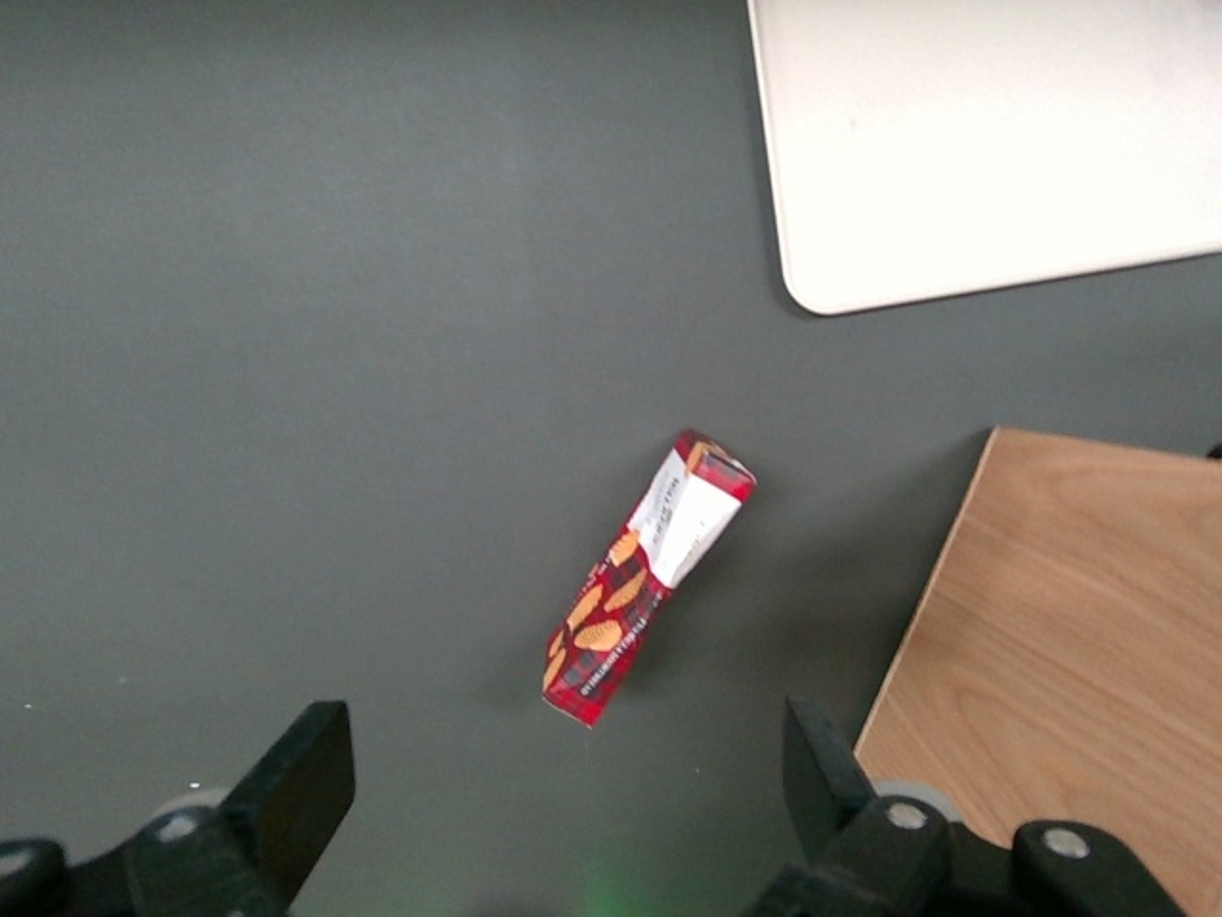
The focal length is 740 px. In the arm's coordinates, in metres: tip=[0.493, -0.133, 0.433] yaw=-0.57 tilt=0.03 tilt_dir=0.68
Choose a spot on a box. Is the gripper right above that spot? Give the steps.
Box: pixel (646, 604)
Where the gripper would land: (593, 460)
Error right in the picture ≈ 0.035 m
Error up in the picture ≈ -0.084 m
Picture right, in the arm's axes = (cos(yaw), sin(yaw)) = (cos(-0.57), sin(-0.57)) = (0.842, -0.540)
Picture up, in the arm's axes = (-sin(yaw), cos(yaw)) = (0.540, 0.842)
Move = error right × picture right + error up × picture up = 0.035 × (0.842, -0.540) + (-0.084) × (0.540, 0.842) = (-0.016, -0.090) m
Target = tip + move = (0.493, -0.133) + (-0.016, -0.090) = (0.477, -0.223) m
Distance to move = √((-0.016)² + (-0.090)²) = 0.091 m
Lined up (within 0.02 m)? 0.091 ≥ 0.02, so no
